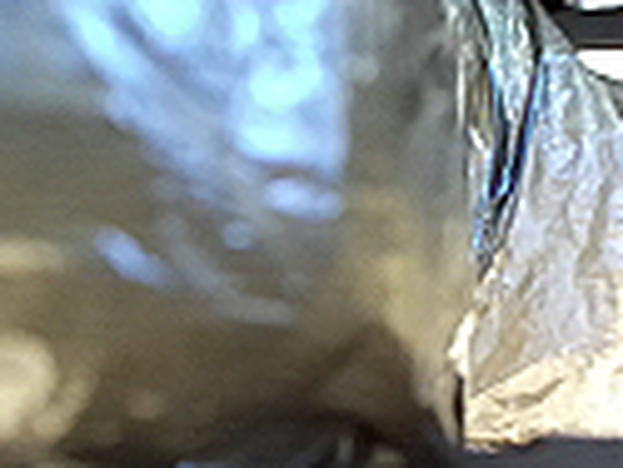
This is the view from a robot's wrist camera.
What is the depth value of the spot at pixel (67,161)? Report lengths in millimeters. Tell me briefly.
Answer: Depth: 83 mm.
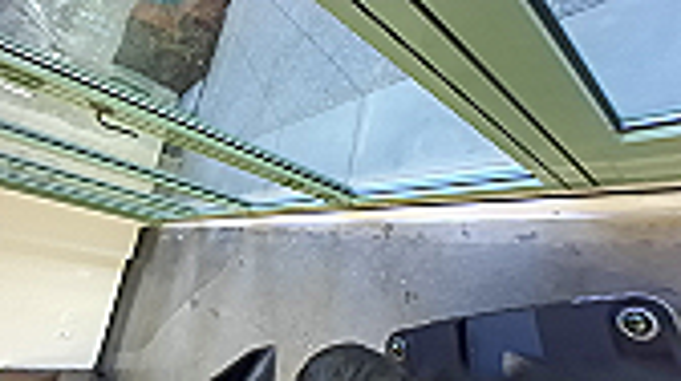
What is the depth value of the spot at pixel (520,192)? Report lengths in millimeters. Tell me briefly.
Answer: Depth: 1099 mm.
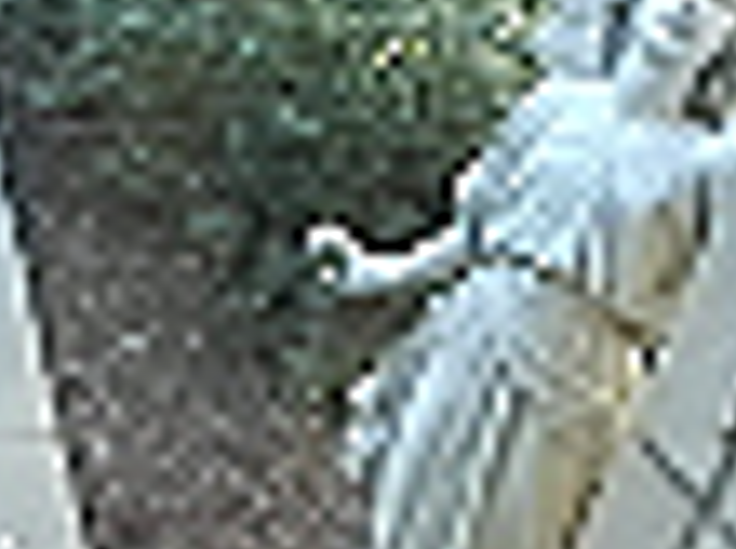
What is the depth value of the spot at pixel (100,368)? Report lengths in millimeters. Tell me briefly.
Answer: Depth: 2288 mm.
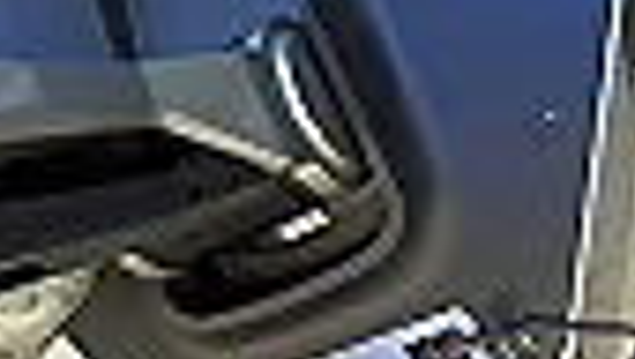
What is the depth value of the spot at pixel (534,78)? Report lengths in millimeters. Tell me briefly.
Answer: Depth: 413 mm.
